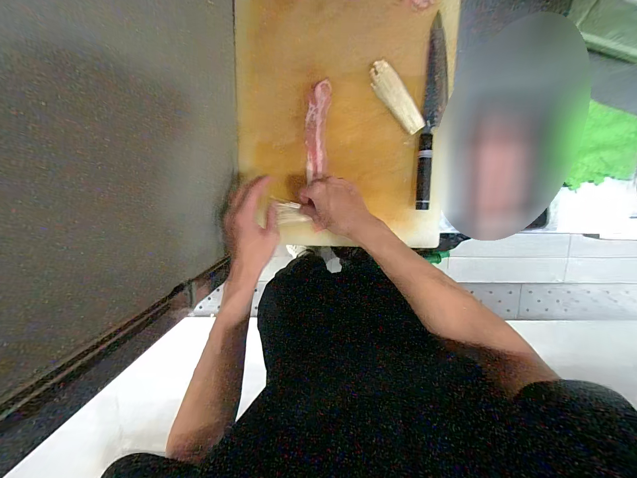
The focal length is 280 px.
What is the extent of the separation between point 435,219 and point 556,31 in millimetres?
463

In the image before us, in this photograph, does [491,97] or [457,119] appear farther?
[457,119]

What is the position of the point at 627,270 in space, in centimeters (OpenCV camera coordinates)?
(146.8, 15.0, 132.7)

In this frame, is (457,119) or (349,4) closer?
(349,4)

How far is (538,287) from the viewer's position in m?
1.405

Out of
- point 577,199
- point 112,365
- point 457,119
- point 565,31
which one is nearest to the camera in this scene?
point 112,365

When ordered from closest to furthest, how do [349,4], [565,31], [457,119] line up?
[349,4] → [565,31] → [457,119]

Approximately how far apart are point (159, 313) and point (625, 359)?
6.612ft

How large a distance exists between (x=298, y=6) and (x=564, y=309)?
1776mm

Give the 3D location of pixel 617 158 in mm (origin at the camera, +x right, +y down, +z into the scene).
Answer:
(568, -154, 530)

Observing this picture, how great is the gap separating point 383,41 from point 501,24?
1.127 feet

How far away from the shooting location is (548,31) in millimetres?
573

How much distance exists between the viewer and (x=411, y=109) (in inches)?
19.63

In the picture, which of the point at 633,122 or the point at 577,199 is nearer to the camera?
the point at 633,122

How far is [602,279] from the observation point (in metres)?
1.356

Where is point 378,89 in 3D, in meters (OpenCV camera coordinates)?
(0.108, -0.271, 0.506)

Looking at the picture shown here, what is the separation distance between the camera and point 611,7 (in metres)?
0.421

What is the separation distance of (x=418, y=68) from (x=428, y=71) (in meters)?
0.021

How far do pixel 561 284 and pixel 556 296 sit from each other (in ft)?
0.221

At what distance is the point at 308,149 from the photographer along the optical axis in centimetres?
53.3

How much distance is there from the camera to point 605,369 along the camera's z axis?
139.0 centimetres

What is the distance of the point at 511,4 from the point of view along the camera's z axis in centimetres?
60.9

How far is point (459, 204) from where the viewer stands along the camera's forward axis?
0.800 metres
